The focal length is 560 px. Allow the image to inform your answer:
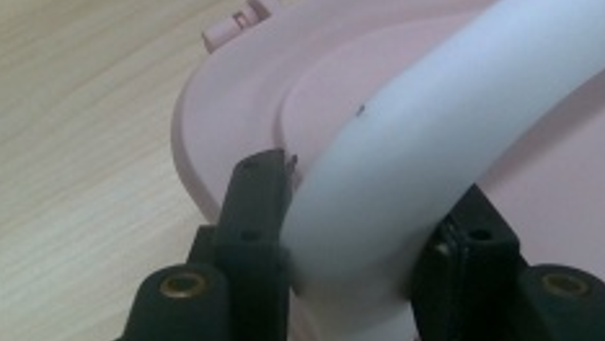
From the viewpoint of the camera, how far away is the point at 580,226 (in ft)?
0.446

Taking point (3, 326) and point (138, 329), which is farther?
point (3, 326)

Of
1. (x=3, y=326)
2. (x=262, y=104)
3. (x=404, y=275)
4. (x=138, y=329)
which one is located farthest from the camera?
(x=3, y=326)

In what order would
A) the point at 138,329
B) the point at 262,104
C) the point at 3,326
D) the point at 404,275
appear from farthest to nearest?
the point at 3,326
the point at 262,104
the point at 404,275
the point at 138,329

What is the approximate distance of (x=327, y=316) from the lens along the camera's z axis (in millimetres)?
93

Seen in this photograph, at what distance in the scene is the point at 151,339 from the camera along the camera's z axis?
0.204 ft

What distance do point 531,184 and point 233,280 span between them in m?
0.088

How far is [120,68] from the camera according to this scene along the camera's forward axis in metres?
0.279

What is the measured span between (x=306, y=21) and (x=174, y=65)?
0.558ft

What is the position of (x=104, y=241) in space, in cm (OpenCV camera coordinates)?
(-9.3, 3.4, 26.3)

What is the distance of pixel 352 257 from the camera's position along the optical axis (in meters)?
0.086

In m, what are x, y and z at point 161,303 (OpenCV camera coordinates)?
(-0.017, 0.016, 0.069)

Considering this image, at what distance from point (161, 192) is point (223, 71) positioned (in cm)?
15.9

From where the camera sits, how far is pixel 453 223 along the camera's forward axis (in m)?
0.083

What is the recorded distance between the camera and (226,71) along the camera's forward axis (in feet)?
0.405

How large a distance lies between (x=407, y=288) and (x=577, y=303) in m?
0.029

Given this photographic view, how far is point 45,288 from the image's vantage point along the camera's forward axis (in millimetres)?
255

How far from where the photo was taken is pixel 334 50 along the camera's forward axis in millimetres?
129

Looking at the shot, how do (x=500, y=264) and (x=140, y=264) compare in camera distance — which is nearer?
(x=500, y=264)

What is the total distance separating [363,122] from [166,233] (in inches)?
8.02

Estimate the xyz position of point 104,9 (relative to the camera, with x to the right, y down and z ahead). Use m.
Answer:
(-0.101, -0.083, 0.283)

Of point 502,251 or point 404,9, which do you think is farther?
point 404,9

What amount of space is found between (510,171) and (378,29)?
0.047 meters
